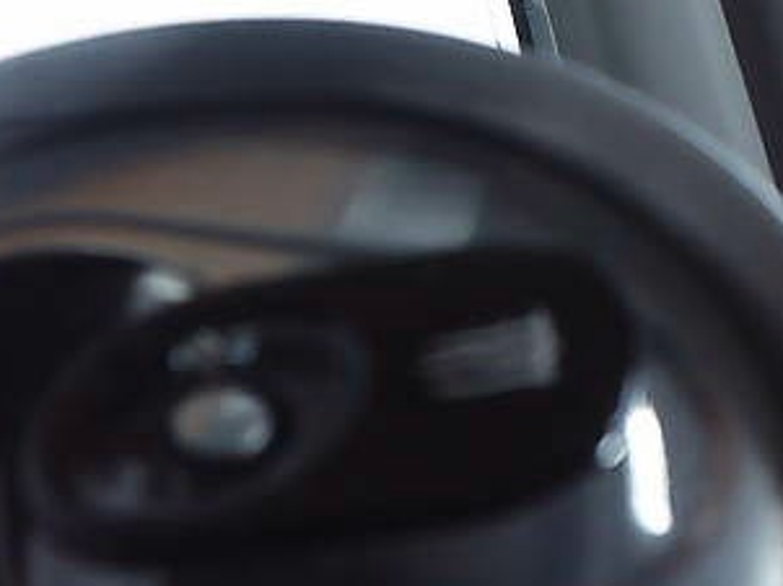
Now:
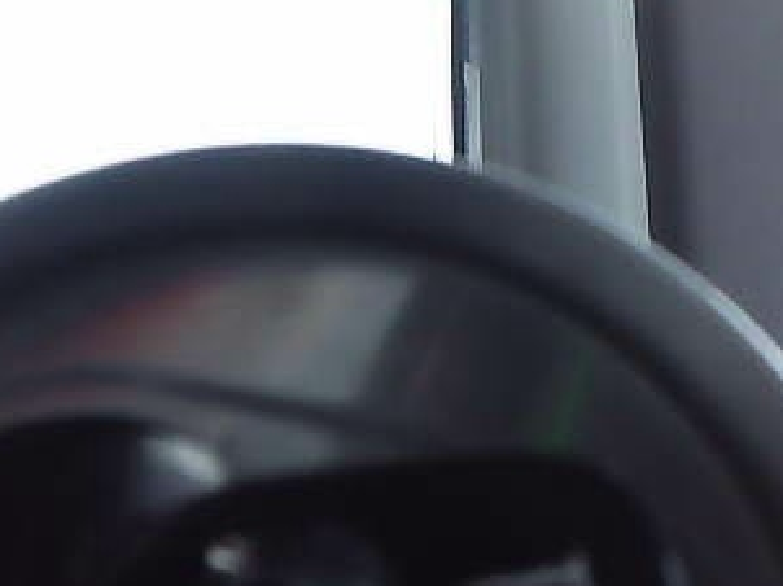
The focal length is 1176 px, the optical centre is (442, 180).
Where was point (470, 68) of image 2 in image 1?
out of view
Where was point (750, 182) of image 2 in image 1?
out of view
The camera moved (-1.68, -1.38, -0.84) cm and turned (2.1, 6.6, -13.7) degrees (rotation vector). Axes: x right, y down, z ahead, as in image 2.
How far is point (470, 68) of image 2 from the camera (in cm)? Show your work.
Match in image 1: out of view, so can't triangulate
Estimated depth ≈ 50.1 cm
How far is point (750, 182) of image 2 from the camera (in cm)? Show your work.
Match in image 1: out of view, so can't triangulate
Estimated depth ≈ 52.9 cm
